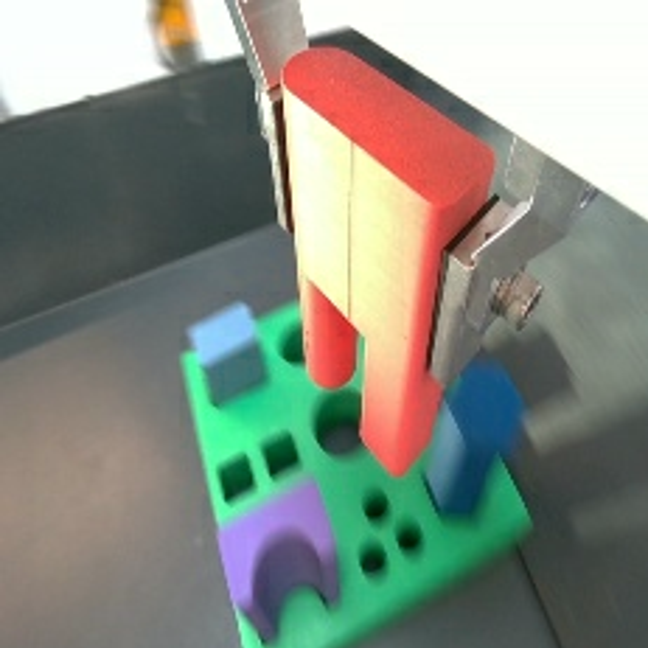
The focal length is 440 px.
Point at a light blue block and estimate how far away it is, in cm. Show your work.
Location: (225, 346)
Edge pixels: (201, 363), (256, 343)
Size in the image = sqrt((256 - 201)^2 + (363 - 343)^2) = 59 px
Physical size ≈ 4.5 cm
Distance = focal length * physical size / size in the image = 440 * 4.5 / 59 = 33.6 cm
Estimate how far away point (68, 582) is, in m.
0.372
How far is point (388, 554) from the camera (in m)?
0.334
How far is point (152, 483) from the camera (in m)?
0.409
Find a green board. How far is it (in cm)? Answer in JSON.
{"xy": [394, 551], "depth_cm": 33.5}
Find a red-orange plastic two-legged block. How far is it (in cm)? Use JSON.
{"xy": [382, 180], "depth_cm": 10.5}
